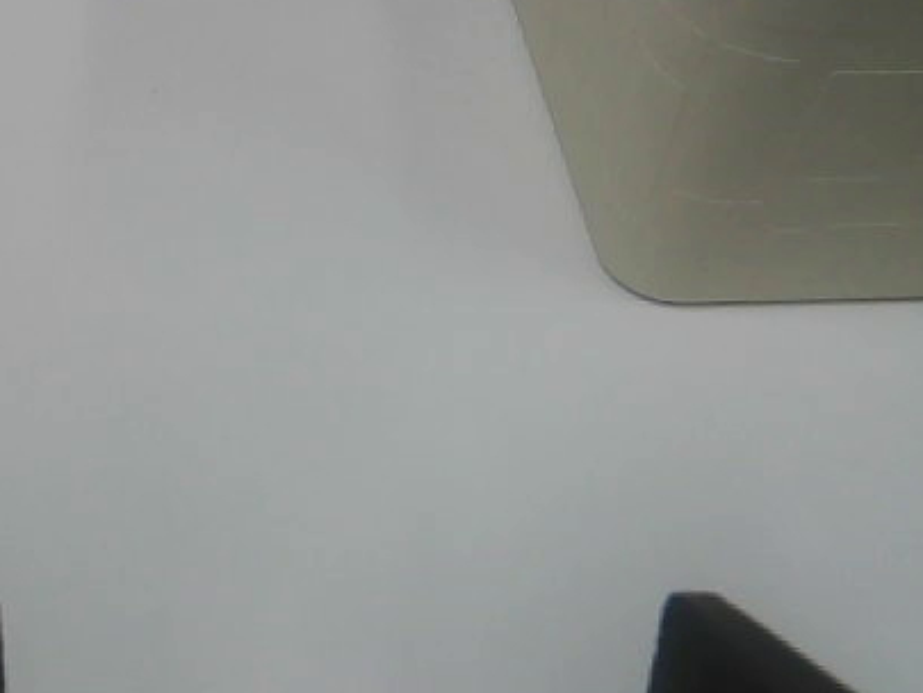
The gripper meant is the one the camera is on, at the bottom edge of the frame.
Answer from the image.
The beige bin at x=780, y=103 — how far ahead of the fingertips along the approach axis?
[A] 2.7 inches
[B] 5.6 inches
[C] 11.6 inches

C

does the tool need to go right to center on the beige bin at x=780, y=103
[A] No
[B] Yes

B

